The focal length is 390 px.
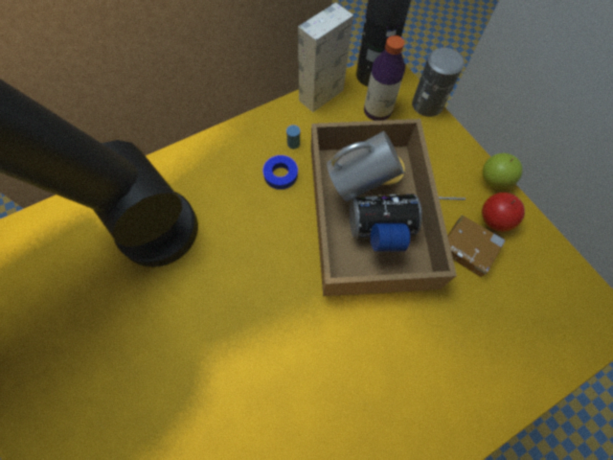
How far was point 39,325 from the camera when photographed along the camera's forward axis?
0.624 metres

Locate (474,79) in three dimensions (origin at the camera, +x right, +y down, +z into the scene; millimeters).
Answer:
(503, -451, 1159)

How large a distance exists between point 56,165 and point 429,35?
7.479ft

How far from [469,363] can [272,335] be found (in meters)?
0.314

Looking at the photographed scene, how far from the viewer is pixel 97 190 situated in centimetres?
46.8

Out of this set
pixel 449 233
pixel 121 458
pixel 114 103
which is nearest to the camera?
pixel 121 458

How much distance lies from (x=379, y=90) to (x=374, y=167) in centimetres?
21.5

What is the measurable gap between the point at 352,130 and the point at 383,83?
101 mm

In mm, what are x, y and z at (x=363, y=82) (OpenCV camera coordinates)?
(123, -317, 836)

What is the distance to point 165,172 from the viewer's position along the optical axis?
2.441 ft

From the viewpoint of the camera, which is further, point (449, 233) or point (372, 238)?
point (449, 233)

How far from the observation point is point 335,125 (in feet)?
2.305

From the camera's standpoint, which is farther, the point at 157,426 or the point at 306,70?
the point at 306,70

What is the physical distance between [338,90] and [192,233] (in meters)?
0.428

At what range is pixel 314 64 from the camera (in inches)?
27.33

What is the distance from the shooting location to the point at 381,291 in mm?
647

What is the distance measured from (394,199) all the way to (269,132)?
30.2cm

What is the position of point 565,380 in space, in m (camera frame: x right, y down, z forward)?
(0.401, 0.234, 0.600)

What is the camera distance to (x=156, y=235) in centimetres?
59.2

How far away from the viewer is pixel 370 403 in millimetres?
583

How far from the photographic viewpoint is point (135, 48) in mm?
857

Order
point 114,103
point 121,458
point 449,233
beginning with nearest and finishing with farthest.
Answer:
point 121,458 < point 449,233 < point 114,103
